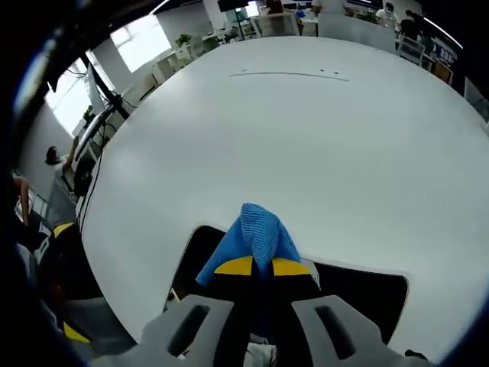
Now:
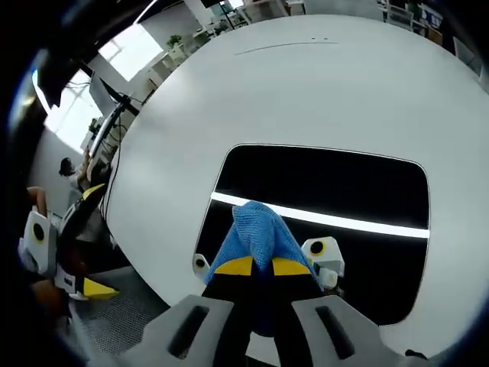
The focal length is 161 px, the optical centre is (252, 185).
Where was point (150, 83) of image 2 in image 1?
[152, 79]
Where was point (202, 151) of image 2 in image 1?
[170, 213]
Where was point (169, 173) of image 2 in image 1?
[137, 224]
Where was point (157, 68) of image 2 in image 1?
[161, 65]
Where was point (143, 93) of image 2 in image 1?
[143, 88]
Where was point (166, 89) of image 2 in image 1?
[156, 98]
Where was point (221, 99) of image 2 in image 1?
[202, 139]
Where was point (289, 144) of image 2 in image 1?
hidden
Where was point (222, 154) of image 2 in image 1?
[190, 228]
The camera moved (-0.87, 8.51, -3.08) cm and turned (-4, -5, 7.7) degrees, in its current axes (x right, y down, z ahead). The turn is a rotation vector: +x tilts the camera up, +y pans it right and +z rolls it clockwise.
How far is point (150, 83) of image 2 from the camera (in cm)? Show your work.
Same point in image 1: (152, 79)
Lens distortion: too large to triangulate
Depth by eye ≈ 312.1 cm
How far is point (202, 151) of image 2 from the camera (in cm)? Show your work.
Same point in image 1: (170, 213)
Lens distortion: too large to triangulate
Depth by eye ≈ 22.5 cm
